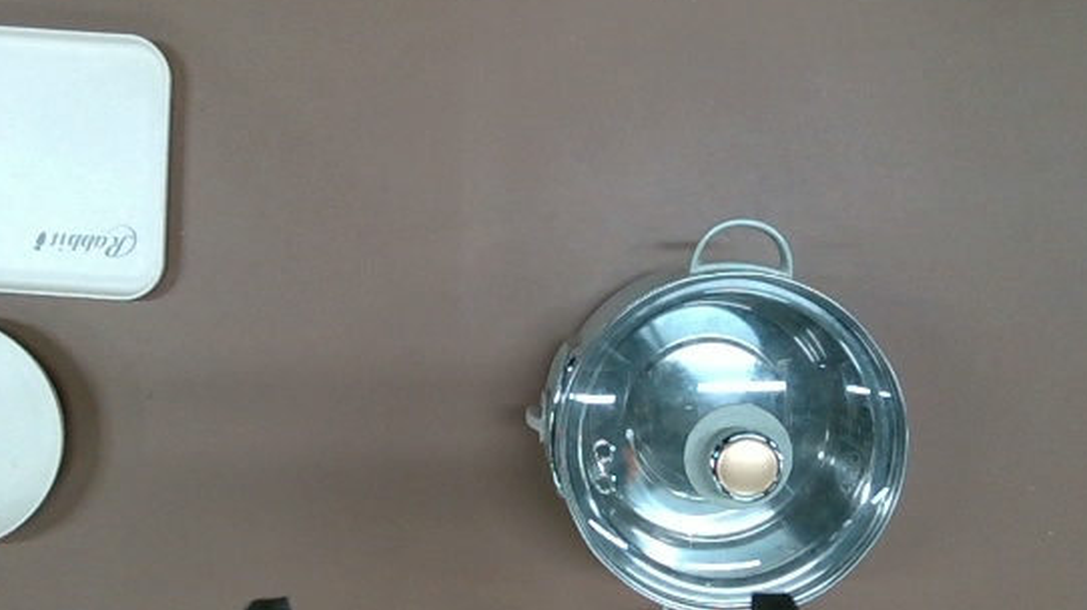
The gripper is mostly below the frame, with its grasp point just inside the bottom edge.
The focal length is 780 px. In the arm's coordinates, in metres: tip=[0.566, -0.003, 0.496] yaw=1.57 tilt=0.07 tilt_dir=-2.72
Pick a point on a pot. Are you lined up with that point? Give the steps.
Pot: pixel (733, 444)
Spot straight below the gripper: (571, 383)
Error right in the image ~ 0.103 m
Error up in the image ~ -0.032 m
Image right, in the arm's axes = (cos(yaw), sin(yaw)) = (cos(1.57), sin(1.57)) = (0.001, 1.000)
Image up, in the arm's axes = (-sin(yaw), cos(yaw)) = (-1.000, 0.001)
Move = error right * image right + error up * image up = 0.103 * (0.001, 1.000) + (-0.032) * (-1.000, 0.001) = (0.032, 0.103) m
Goal = tip + move = (0.566, -0.003) + (0.032, 0.103) = (0.598, 0.100) m
Distance to move = sqrt(0.032**2 + 0.103**2) = 0.108 m
Lined up (within 0.02 m)? 0.108 >= 0.02, so no
